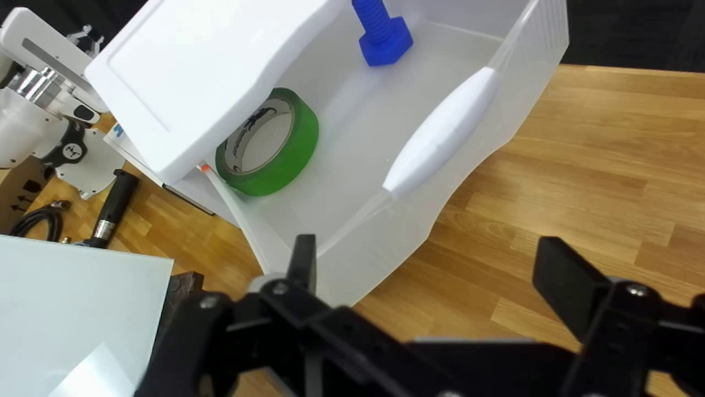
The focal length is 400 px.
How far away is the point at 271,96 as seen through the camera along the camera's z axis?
0.384m

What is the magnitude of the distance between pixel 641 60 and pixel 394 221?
146.8 cm

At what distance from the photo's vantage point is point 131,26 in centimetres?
51.7

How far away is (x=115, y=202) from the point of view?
0.956 meters

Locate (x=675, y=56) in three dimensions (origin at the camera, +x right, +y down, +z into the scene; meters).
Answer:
(0.997, -0.444, 1.251)

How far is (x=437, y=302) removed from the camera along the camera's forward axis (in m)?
0.478

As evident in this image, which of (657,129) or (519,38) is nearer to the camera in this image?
(519,38)

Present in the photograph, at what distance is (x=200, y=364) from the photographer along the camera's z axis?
0.283 feet

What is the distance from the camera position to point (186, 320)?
10.1cm

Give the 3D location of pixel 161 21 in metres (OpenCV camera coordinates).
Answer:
(-0.225, -0.210, 0.477)

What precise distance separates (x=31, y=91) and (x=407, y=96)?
0.703 m

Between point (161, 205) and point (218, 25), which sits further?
point (161, 205)

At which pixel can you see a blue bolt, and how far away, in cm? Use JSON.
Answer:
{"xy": [383, 46], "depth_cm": 36.2}

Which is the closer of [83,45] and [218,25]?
[218,25]

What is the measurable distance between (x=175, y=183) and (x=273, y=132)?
0.348ft

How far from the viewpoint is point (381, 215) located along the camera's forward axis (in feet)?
0.747

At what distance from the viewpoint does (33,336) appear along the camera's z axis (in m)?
0.353

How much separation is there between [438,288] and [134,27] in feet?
1.626
